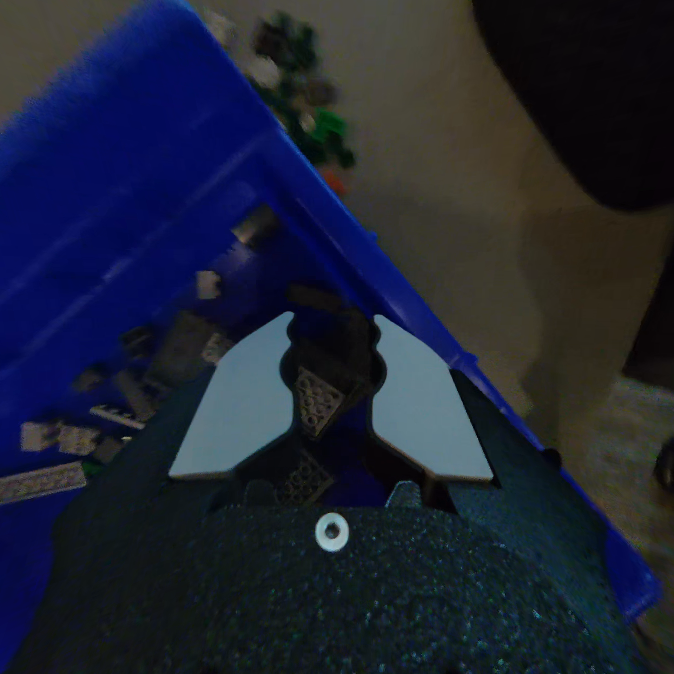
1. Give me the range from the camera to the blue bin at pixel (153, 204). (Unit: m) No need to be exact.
0.11
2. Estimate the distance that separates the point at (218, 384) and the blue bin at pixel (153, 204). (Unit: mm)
75
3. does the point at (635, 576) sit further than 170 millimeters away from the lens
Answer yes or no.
No
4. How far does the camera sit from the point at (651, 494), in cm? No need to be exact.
100
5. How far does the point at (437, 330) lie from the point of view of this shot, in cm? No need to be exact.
13
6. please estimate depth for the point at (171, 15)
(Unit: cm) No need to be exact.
7
